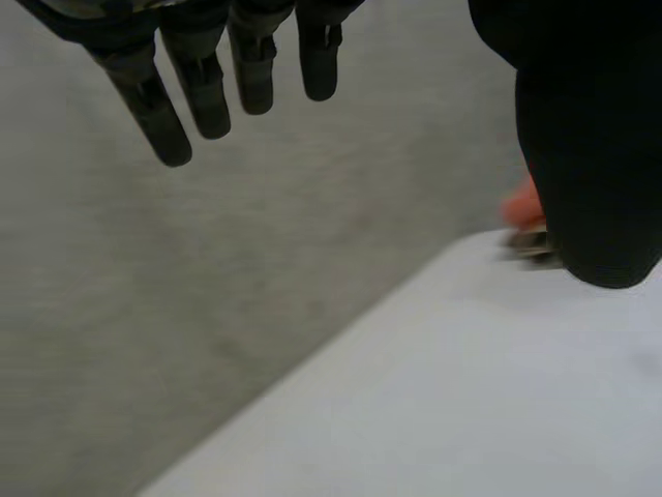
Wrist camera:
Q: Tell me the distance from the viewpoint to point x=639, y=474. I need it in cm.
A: About 28.0 cm.
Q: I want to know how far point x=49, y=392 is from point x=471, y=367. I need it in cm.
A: ~55.7 cm
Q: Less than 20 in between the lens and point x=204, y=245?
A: no
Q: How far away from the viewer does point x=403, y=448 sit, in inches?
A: Around 16.2 in.
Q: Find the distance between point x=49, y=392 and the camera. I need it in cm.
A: Somewhere near 54.6 cm.
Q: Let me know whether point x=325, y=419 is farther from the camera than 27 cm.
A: yes
